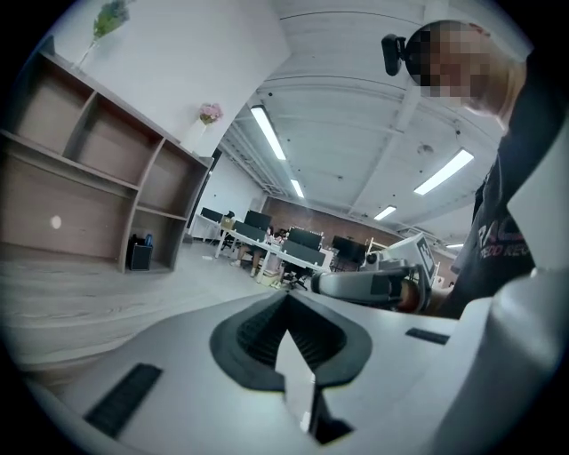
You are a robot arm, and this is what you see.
**Question:** How far from the camera would you say the point at (306, 170) is? Round it. Tell me briefly.
**Answer:** The point at (306, 170) appears at a camera distance of 304 centimetres.

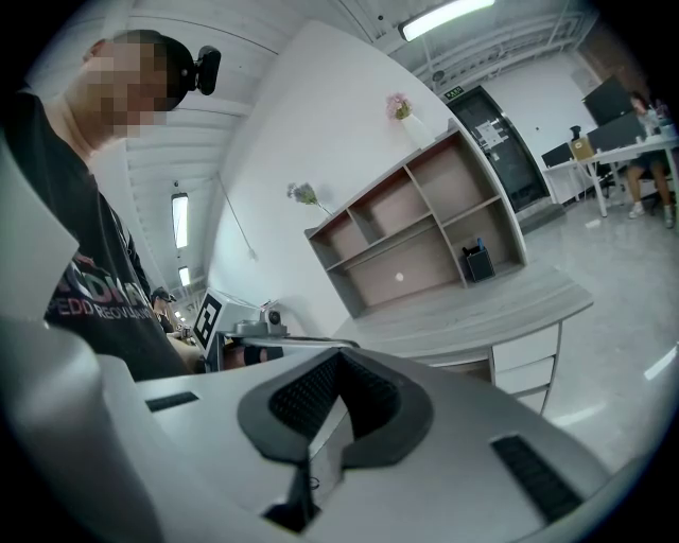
**Question:** How far from the camera would you say the point at (328, 182) is? Round it. Tell me briefly.
**Answer:** The point at (328, 182) appears at a camera distance of 81 centimetres.

